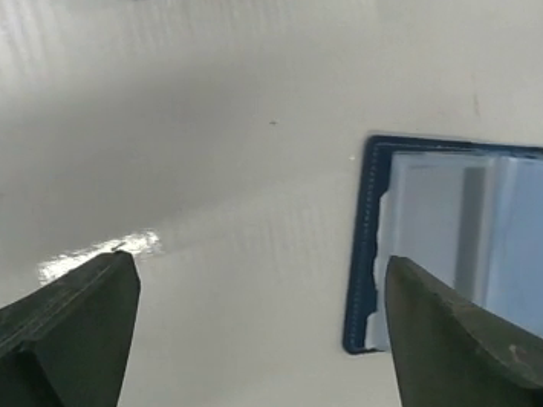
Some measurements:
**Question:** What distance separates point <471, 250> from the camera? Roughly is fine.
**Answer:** approx. 294 mm

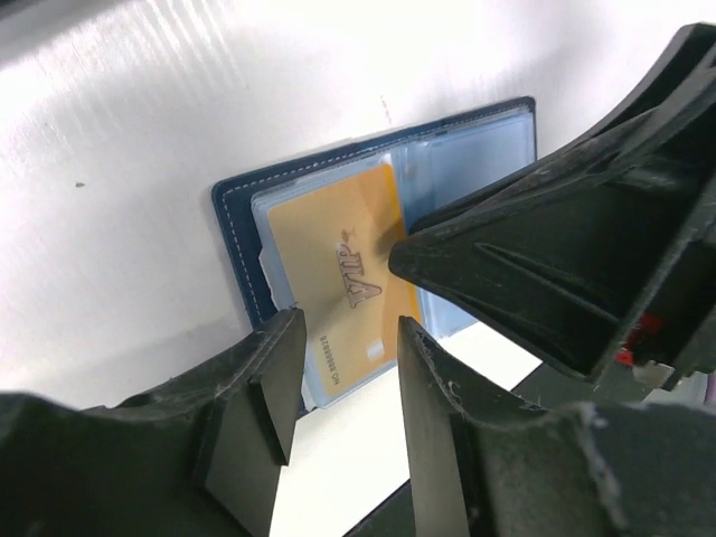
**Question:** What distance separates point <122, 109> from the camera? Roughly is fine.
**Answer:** approx. 125 mm

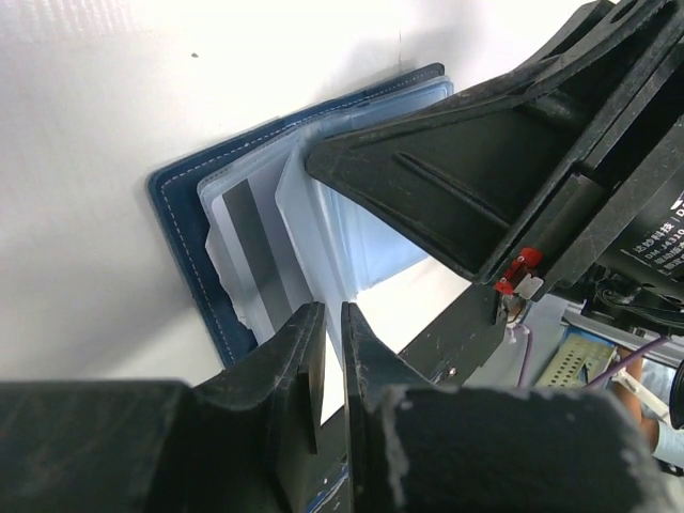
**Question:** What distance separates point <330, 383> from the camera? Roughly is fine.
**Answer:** approx. 247 mm

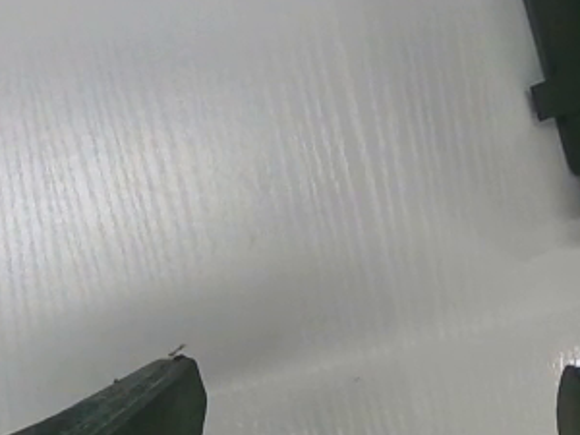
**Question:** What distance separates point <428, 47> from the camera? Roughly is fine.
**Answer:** approx. 285 mm

